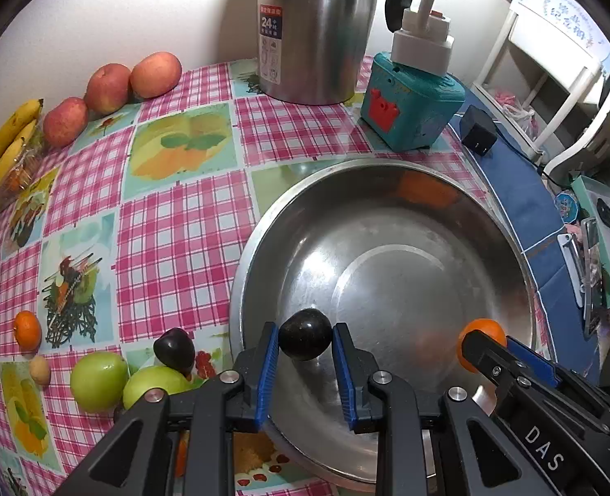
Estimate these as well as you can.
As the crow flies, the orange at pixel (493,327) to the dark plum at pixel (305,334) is 12.4 centimeters.
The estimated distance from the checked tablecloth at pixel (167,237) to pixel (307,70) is 21.4 centimeters.
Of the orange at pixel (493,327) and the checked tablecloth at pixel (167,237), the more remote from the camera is the checked tablecloth.
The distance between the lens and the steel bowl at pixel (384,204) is 19.5 centimeters.
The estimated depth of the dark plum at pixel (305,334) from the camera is 10.6 centimeters.
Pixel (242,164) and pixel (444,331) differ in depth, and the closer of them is pixel (444,331).
